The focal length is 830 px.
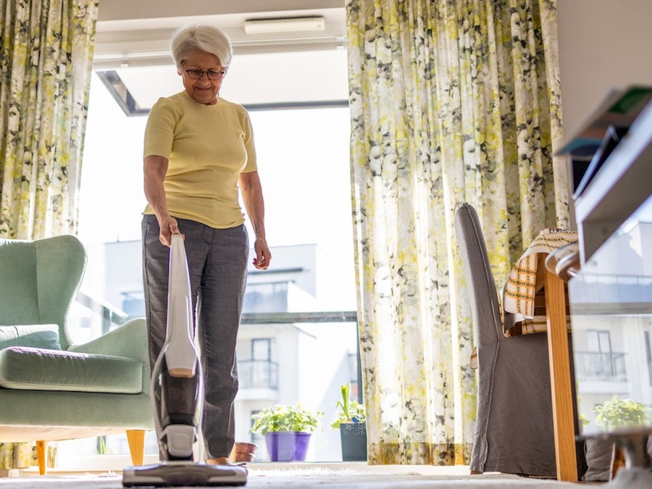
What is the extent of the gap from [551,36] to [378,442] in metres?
1.98

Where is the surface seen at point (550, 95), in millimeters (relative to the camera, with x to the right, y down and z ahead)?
(1000, -666, 3744)

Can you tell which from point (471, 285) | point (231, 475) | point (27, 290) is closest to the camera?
point (231, 475)

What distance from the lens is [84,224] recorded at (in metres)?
4.12

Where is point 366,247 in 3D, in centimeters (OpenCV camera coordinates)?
(18, 1, 372)

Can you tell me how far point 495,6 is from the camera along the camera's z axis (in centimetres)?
394

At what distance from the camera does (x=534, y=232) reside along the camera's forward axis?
3667mm

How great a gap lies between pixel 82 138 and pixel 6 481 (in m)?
2.31

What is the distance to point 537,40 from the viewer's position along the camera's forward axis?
3913 mm

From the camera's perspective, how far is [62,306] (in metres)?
3.20

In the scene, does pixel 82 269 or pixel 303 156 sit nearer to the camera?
pixel 82 269

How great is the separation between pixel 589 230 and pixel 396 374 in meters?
2.47

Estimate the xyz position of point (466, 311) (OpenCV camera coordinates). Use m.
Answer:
(0.60, 0.29, 3.60)

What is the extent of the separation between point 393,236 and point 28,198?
1679 mm

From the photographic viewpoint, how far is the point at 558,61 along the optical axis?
3.79 m

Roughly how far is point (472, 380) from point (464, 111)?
1.21 meters

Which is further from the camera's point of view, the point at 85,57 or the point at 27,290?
the point at 85,57

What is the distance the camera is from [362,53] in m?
3.93

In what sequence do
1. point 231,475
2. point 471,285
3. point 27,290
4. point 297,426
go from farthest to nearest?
point 297,426, point 27,290, point 471,285, point 231,475

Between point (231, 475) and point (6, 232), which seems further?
point (6, 232)

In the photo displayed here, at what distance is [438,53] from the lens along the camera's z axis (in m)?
3.88

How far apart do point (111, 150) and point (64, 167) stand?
19.1 inches

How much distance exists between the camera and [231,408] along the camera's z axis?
2.18 metres
